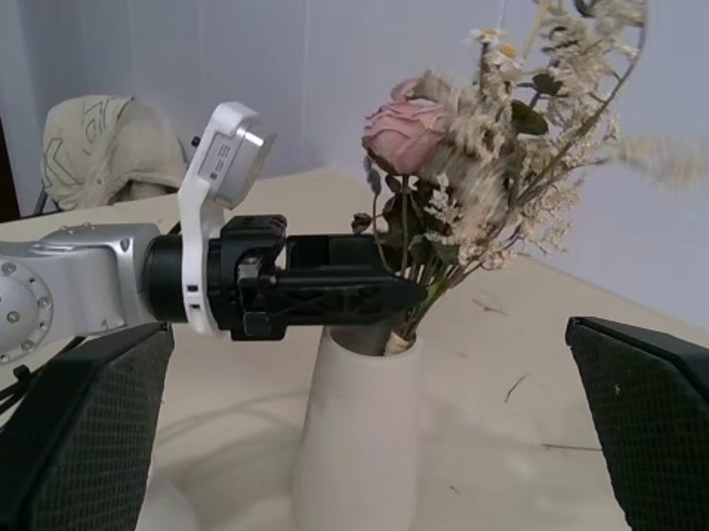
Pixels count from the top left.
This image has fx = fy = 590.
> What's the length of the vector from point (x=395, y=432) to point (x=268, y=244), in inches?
4.7in
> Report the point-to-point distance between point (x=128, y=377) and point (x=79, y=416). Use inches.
0.6in
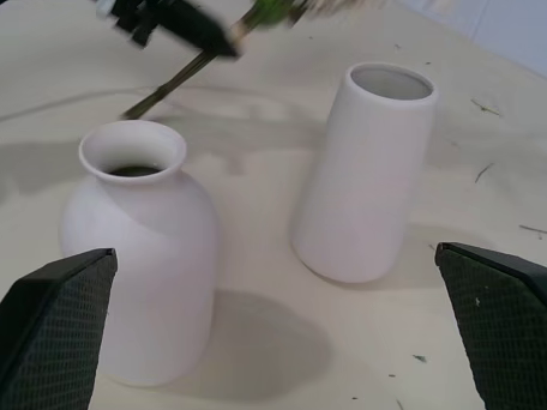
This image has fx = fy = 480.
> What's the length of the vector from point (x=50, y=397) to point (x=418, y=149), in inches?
9.8in
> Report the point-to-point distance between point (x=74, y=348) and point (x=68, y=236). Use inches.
5.7in
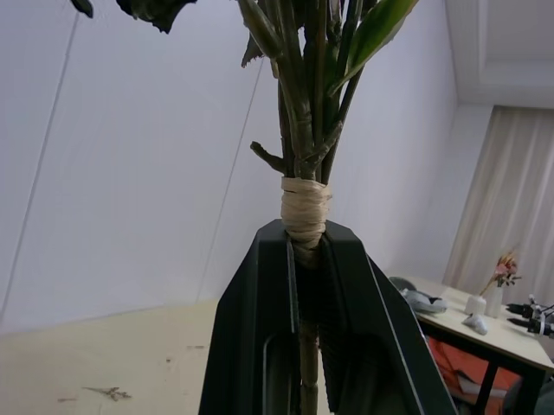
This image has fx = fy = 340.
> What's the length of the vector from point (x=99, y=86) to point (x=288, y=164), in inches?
18.4in
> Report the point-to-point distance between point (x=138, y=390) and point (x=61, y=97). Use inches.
14.6in
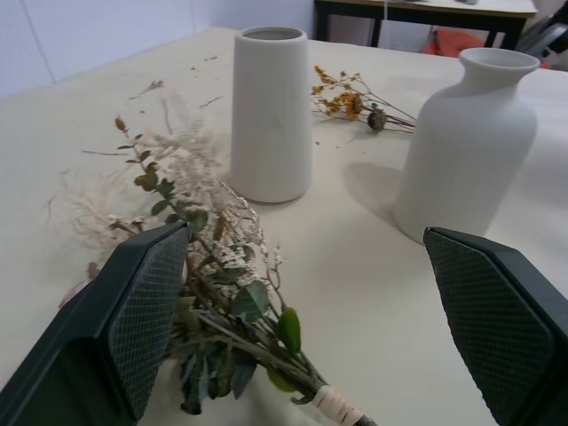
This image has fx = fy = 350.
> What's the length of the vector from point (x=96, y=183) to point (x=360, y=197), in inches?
9.8in
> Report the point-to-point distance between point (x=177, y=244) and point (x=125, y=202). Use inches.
9.5in
